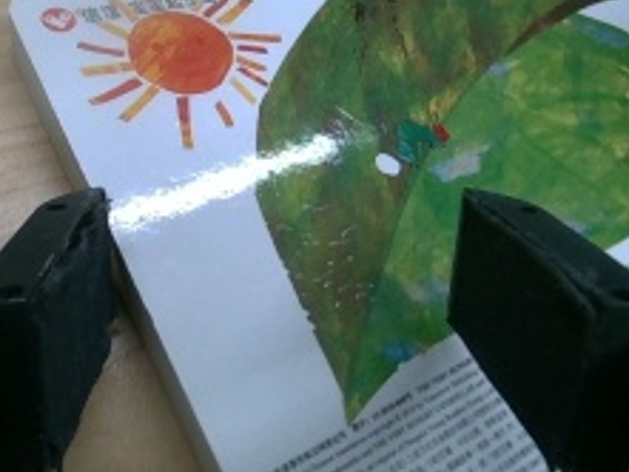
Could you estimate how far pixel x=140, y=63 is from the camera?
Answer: ~10.9 cm
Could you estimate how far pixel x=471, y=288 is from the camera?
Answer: ~9.3 cm
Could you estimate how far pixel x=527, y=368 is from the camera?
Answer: ~8.2 cm
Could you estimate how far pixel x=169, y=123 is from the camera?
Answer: ~10.4 cm
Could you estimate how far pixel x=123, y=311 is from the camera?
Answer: ~9.4 cm
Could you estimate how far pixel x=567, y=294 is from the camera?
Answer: ~7.4 cm
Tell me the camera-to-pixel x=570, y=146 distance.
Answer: ~14.5 cm
